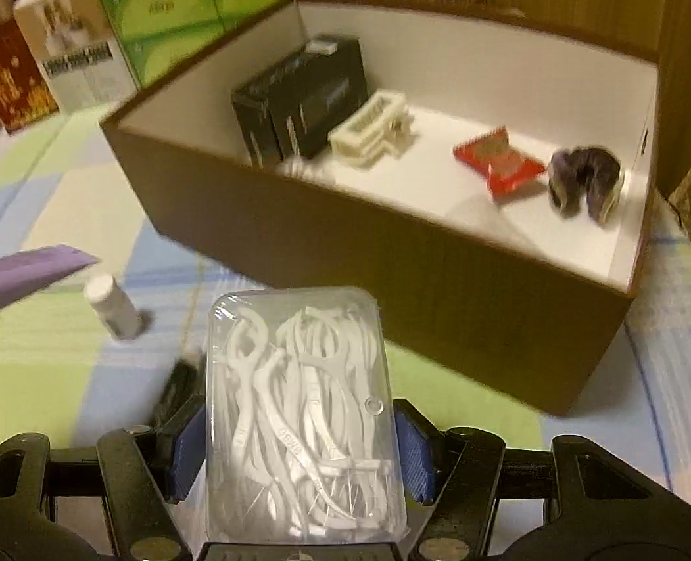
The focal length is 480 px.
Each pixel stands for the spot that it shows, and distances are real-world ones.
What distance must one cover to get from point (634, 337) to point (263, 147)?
12.38 inches

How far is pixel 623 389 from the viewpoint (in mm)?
257

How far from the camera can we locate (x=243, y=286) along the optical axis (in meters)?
0.349

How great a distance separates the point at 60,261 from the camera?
0.643ft

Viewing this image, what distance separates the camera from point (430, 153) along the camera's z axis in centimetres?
41.0

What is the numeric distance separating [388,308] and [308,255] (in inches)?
2.13

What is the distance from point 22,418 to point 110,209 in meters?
0.218

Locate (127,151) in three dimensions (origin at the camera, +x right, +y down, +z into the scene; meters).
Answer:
(-0.147, -0.089, 0.305)

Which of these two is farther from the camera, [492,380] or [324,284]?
[324,284]

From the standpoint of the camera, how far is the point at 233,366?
0.430ft

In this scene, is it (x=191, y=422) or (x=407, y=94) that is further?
(x=407, y=94)

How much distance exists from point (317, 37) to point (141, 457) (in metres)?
0.424

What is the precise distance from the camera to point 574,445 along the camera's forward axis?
84 mm

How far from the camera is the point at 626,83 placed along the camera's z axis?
0.310 m

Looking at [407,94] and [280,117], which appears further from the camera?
[407,94]

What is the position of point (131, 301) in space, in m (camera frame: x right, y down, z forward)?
(-0.163, 0.016, 0.351)

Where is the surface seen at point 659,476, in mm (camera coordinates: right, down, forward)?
(178, 107, 218)

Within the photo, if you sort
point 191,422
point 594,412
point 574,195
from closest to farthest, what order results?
1. point 191,422
2. point 594,412
3. point 574,195

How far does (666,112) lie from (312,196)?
0.840 meters

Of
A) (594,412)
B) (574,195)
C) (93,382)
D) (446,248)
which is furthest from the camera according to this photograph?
(574,195)

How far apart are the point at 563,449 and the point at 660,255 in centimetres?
30.9

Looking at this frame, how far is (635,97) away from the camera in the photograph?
31.2 cm

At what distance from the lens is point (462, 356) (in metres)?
0.263
